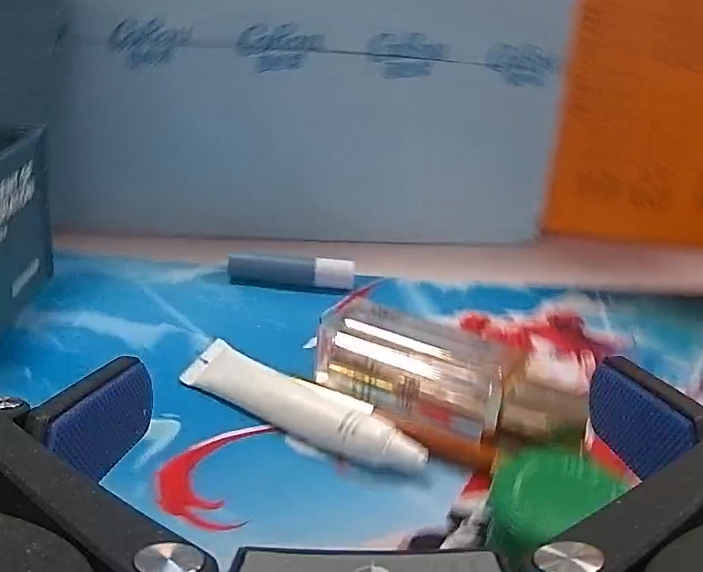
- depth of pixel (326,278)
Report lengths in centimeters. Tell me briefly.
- The depth of pixel (326,278) is 40.3 cm.
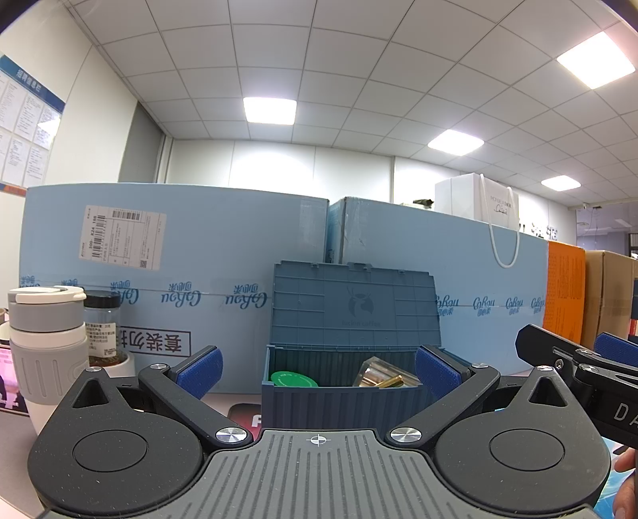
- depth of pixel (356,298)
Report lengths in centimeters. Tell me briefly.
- The depth of pixel (356,298) is 34.1 cm.
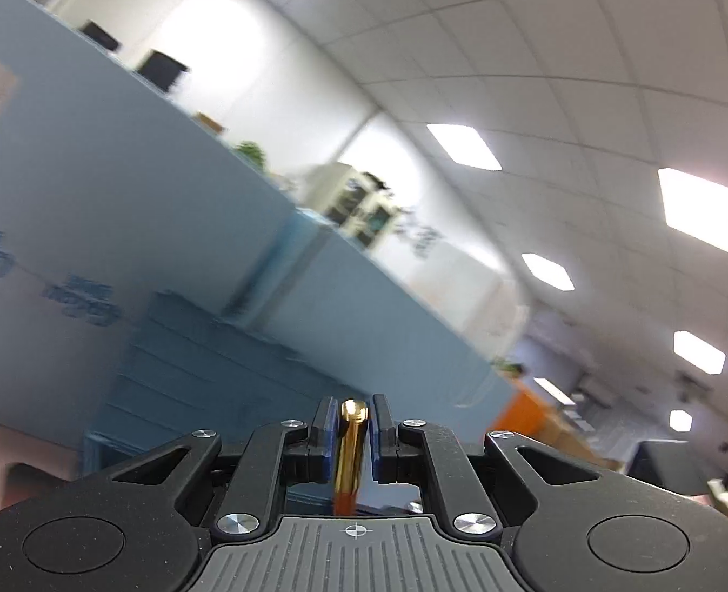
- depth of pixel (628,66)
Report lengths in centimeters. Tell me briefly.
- The depth of pixel (628,66) is 143.5 cm.
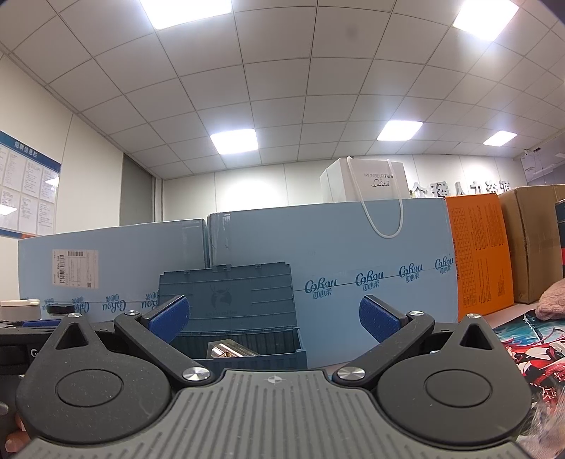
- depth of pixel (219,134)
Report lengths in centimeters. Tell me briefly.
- The depth of pixel (219,134) is 315.6 cm.
